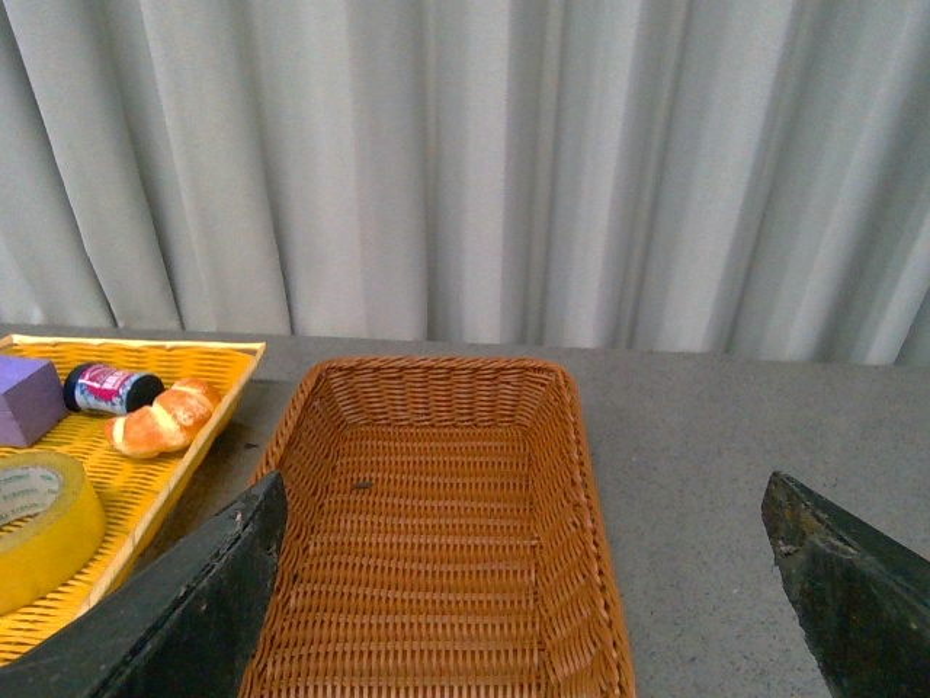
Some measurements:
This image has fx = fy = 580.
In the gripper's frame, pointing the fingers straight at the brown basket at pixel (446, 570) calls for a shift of 22 millimetres to the left and 262 millimetres down.
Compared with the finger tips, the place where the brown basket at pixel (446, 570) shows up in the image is lower.
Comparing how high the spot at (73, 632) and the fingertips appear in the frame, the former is lower.
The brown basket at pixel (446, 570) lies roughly 330 millimetres from the fingertips.
